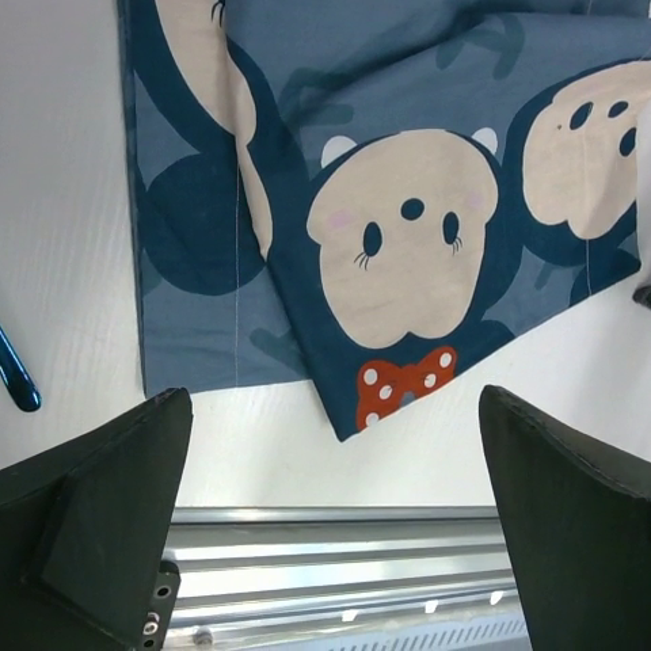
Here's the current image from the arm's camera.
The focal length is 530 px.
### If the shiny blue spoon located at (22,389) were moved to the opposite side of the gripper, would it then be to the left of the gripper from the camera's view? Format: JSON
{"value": "no"}

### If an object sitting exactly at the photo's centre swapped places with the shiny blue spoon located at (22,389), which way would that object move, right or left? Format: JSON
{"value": "left"}

